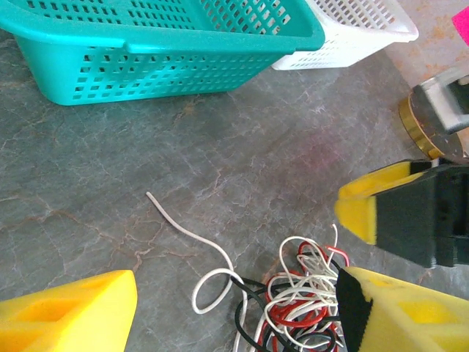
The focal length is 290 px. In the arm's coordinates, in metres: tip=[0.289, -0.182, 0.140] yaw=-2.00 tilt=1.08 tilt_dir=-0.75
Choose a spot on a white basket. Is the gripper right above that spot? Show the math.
White basket: at (371, 32)
Where the gripper would land: (139, 315)
Error right in the image: about 0.190 m
Error up in the image: about 0.293 m
Image right, in the arm's axes = (cos(yaw), sin(yaw)) = (cos(-2.00), sin(-2.00)) = (-0.416, -0.909)
Image up, in the arm's axes = (-sin(yaw), cos(yaw)) = (0.909, -0.416)
Move = error right * image right + error up * image up = 0.190 * (-0.416, -0.909) + 0.293 * (0.909, -0.416) = (0.187, -0.295) m
New position = tip + move = (0.289, -0.182) + (0.187, -0.295) = (0.476, -0.477) m
Length of the move = sqrt(0.187^2 + (-0.295)^2) = 0.349 m
Lined up (within 0.02 m)? 0.349 >= 0.02, so no
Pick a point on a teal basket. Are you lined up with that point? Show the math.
Teal basket: at (237, 45)
Where the gripper would land: (139, 315)
Error right in the image: about 0.014 m
Error up in the image: about 0.157 m
Image right, in the arm's axes = (cos(yaw), sin(yaw)) = (cos(-2.00), sin(-2.00)) = (-0.416, -0.909)
Image up, in the arm's axes = (-sin(yaw), cos(yaw)) = (0.909, -0.416)
Move = error right * image right + error up * image up = 0.014 * (-0.416, -0.909) + 0.157 * (0.909, -0.416) = (0.137, -0.078) m
New position = tip + move = (0.289, -0.182) + (0.137, -0.078) = (0.426, -0.260) m
Length of the move = sqrt(0.137^2 + (-0.078)^2) = 0.158 m
Lined up (within 0.02 m)? 0.158 >= 0.02, so no
